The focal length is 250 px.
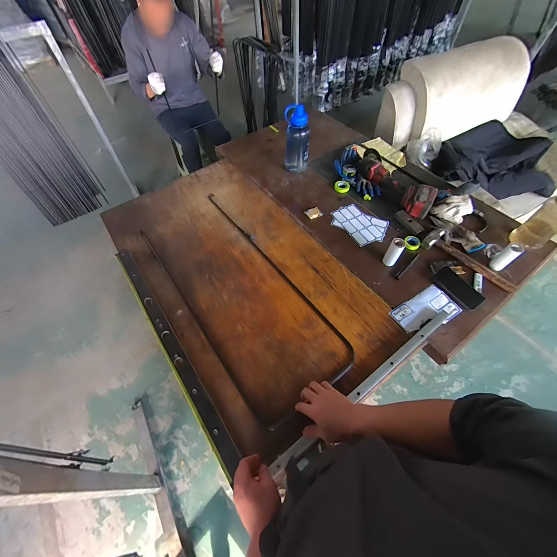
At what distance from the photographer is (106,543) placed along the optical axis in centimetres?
114.4

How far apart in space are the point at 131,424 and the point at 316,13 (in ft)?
9.447

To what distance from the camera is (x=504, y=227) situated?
0.956 metres

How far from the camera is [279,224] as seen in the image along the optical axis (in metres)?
1.031

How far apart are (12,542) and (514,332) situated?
8.872 feet

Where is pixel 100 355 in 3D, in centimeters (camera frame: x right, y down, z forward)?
(-109.2, 47.2, 155.7)

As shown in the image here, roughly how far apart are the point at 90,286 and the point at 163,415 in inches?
44.20

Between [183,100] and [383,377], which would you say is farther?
[183,100]

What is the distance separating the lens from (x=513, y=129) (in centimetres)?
182.3

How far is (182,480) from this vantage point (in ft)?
4.003

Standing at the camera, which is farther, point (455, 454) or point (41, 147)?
point (41, 147)

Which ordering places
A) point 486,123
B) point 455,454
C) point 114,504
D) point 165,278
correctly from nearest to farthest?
point 455,454 < point 165,278 < point 114,504 < point 486,123

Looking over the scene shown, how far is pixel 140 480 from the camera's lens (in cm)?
101.2

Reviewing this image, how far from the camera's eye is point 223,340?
78.6cm

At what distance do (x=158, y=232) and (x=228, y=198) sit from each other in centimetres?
32.8

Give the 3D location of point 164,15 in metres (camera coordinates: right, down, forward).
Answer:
(-0.664, -1.528, 1.479)

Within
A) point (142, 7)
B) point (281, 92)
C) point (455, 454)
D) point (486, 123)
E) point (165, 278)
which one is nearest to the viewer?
point (455, 454)

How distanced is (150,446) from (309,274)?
122.4 centimetres

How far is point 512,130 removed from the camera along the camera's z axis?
5.999 ft

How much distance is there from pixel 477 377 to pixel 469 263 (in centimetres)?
90.0

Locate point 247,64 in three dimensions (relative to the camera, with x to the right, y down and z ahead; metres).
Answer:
(-0.248, -1.722, 2.050)

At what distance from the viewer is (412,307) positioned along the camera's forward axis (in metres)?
0.808

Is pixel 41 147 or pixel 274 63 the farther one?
pixel 274 63
